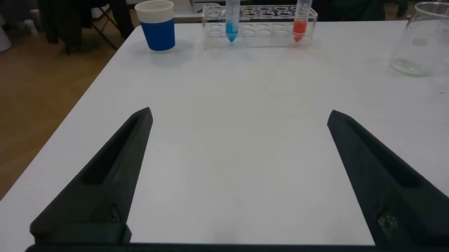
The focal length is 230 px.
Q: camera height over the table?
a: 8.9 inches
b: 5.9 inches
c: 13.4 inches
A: a
